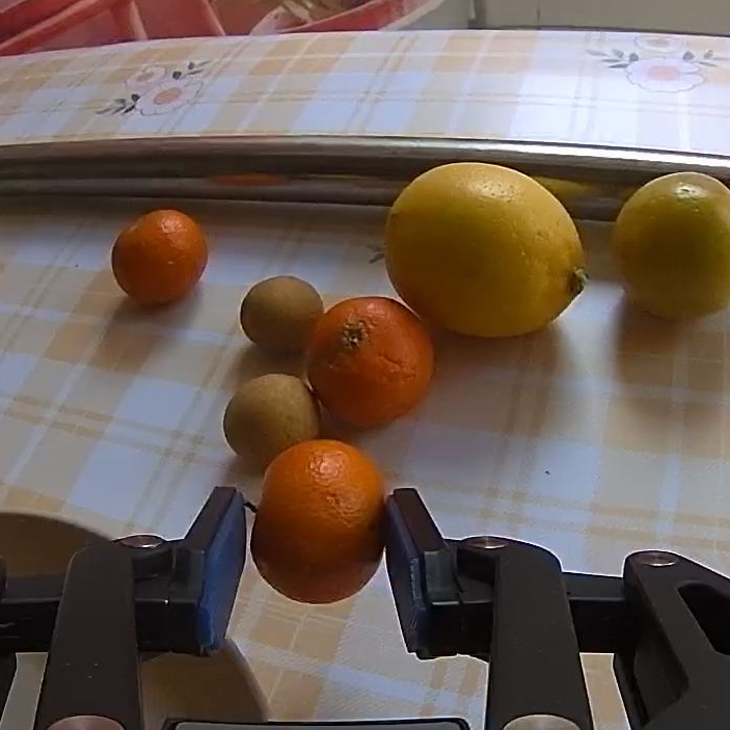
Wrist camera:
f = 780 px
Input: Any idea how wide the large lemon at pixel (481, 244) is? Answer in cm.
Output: ~6.0 cm.
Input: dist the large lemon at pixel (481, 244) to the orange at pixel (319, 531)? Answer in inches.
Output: ~4.6 in.
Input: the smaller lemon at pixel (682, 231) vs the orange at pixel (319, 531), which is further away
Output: The smaller lemon.
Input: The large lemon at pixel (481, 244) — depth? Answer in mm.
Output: ~219 mm.
